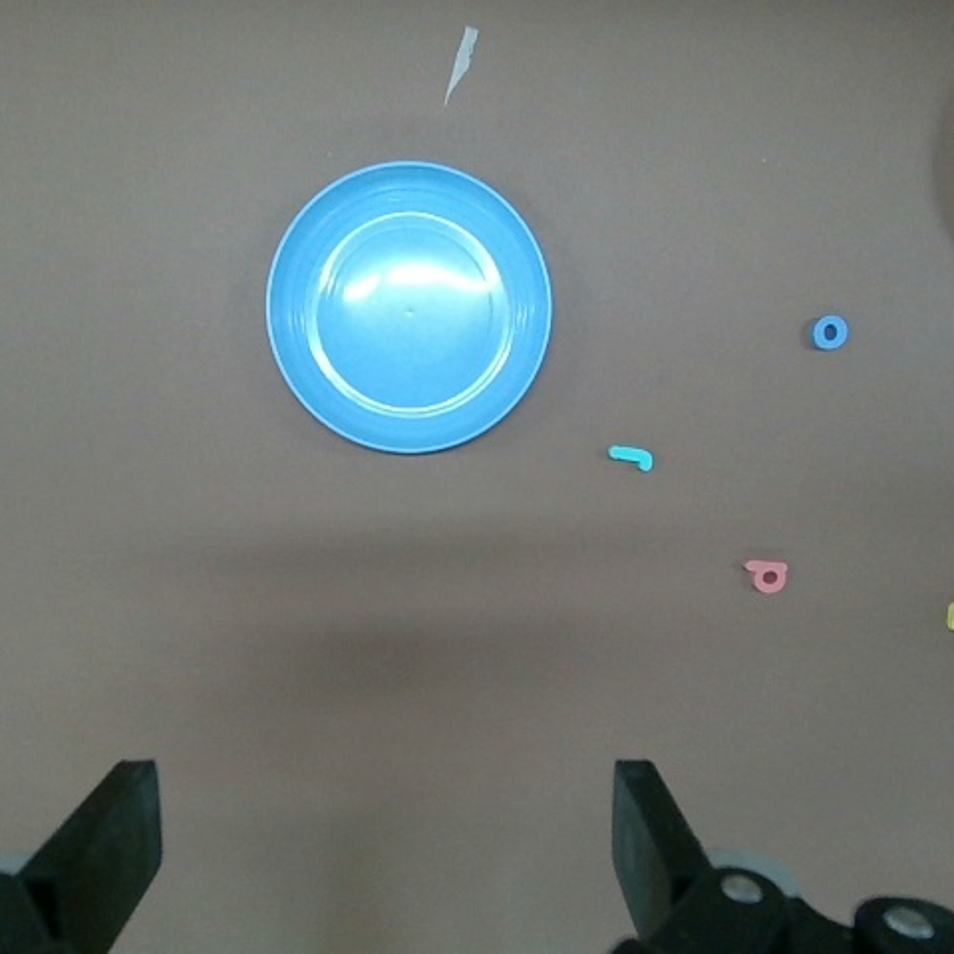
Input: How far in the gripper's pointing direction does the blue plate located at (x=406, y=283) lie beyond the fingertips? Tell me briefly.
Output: Close to 40.1 centimetres.
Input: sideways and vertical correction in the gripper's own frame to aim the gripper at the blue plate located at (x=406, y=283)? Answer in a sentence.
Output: It's 1.2 centimetres left and 17.2 centimetres up.
